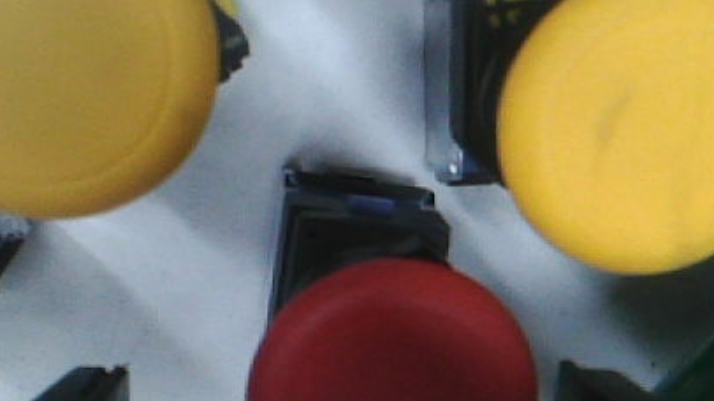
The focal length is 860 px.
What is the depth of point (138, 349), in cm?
18.5
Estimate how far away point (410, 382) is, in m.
0.110
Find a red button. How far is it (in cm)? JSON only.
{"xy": [393, 384], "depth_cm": 11.0}
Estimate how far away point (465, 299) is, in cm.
11.0
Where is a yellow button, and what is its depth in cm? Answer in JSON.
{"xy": [41, 46], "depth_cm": 9.6}
